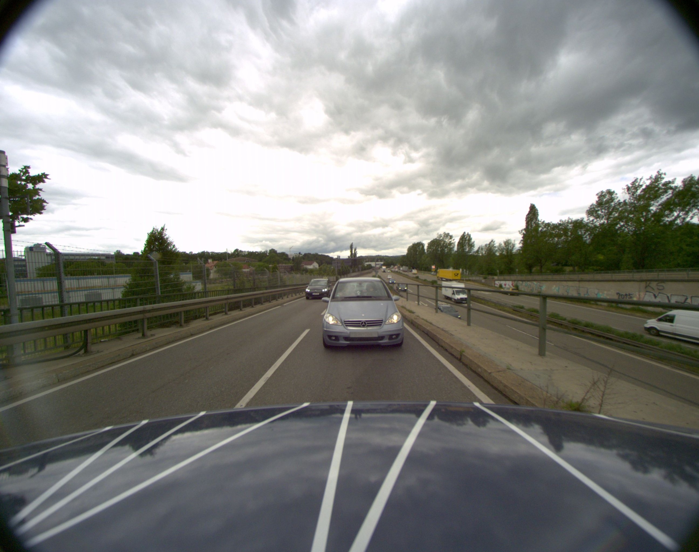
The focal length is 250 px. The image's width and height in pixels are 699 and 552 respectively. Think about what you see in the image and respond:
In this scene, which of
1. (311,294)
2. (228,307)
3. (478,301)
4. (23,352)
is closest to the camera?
(23,352)

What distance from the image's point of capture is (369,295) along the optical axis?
22.1 feet

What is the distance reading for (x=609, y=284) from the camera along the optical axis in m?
33.4

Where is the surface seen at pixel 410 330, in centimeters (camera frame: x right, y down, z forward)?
(182, 160, 756)

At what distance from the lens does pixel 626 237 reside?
39.8 metres

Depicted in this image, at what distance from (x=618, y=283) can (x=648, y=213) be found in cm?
1891

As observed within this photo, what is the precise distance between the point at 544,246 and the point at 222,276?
63.3 m

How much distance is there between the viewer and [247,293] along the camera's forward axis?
44.6 feet

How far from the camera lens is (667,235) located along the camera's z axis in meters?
38.1

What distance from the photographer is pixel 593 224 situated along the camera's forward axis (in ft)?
176

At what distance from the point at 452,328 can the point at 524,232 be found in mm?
66753

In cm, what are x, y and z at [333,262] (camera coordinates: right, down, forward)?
(-497, -471, 7047)

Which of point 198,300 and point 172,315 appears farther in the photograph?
point 198,300

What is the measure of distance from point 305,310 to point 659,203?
57021mm

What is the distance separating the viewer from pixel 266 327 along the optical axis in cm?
863

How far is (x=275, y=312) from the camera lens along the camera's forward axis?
12.6m

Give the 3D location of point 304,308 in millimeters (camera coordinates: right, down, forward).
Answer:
(-2633, 1702, 13928)

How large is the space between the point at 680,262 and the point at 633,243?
37.6 ft

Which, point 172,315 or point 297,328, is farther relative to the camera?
point 297,328

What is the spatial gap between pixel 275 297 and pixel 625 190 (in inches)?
2495

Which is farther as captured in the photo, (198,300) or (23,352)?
(198,300)

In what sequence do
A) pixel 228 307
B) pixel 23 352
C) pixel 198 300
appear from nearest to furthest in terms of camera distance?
pixel 23 352 < pixel 198 300 < pixel 228 307

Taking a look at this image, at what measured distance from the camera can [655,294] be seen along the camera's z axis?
28.1 m
